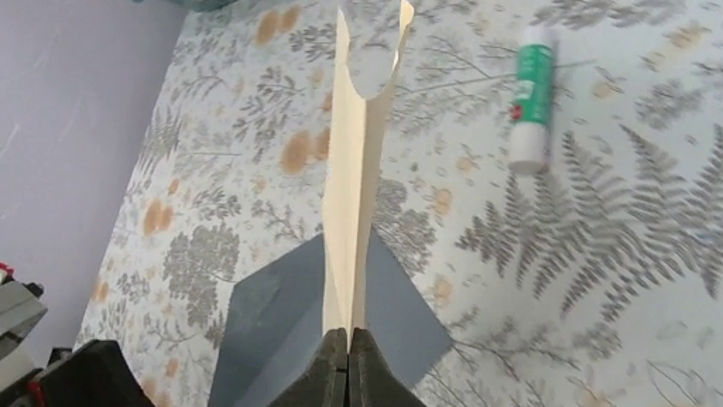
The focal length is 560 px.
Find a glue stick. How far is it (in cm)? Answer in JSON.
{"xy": [531, 108], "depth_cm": 29.9}
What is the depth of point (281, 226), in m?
0.47
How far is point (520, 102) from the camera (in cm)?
30.3
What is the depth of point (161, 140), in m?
0.71
